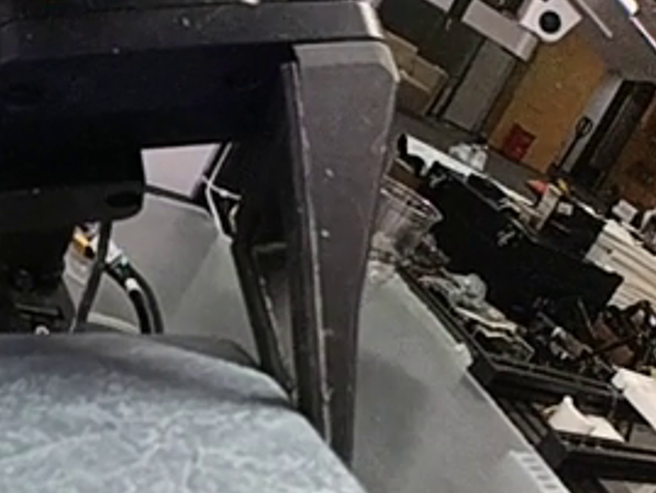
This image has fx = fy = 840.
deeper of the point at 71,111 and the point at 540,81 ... The point at 540,81.
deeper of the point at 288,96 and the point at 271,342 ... The point at 271,342.
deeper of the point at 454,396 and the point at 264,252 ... The point at 454,396.
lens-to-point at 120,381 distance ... 5 in.
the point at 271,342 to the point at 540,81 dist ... 207 in.
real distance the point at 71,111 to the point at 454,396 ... 24 in.
